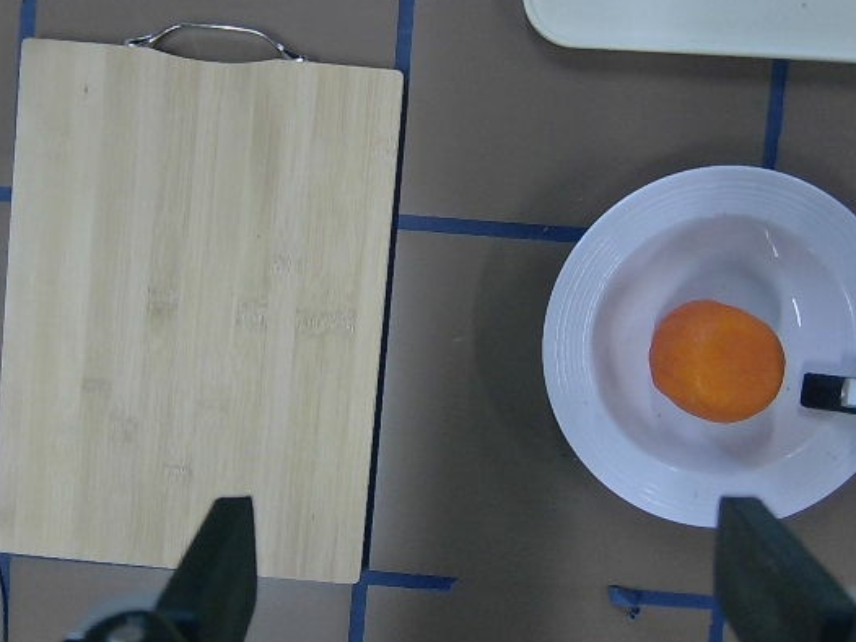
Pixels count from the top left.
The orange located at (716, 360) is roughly 7.6 cm across.
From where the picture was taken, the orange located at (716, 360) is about 43.8 cm away.
